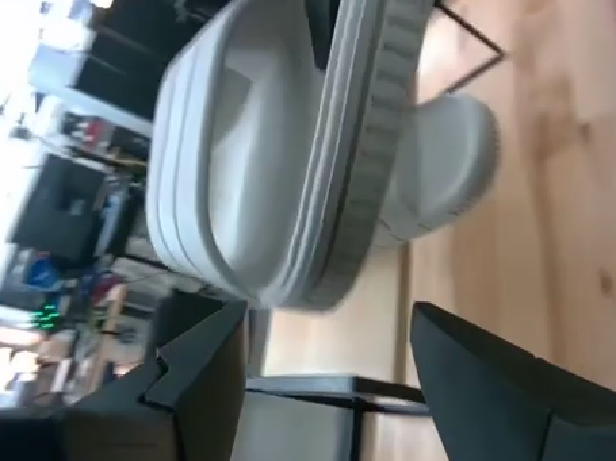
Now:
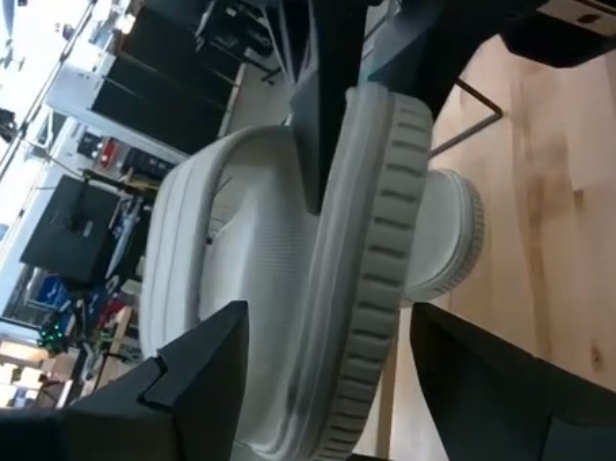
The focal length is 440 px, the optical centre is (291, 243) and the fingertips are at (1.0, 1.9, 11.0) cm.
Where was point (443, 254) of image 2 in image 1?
[456, 177]
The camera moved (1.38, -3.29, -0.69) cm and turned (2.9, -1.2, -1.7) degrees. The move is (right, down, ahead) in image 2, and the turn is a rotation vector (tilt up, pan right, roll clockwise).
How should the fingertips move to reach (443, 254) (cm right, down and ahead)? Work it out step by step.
Match in image 1: (456, 177)
Lens distortion: small
Corrected for the turn = (456, 177) rotated by (-2.9, 1.2, 1.7) degrees = (467, 204)
Parallax in y = 204 - 254 = -50 px
Pixels from centre = 204 - 243 = -39 px
Depth = (focal length · move down - pixels from centre · move ahead) / parallax = (440 · (-3.29) - (-39) · (-0.69)) / (-50) = (-1447.6 - 26.91) / (-50) = -1474.51 / (-50) = 29.5 cm
Right of the camera = (x - centre x) · depth / focal length = (443 - 291) · 29.5 / 440 = 10.2 cm
Down from the camera = (y - centre y) · depth / focal length = (254 - 243) · 29.5 / 440 = 0.7 cm
From the fingertips = (right, down, depth) - fingertips = (10.2, 0.7, 29.5) - (1.0, 1.9, 11.0) = (9.2, -1.2, 18.5) cm
Between the fingers? no
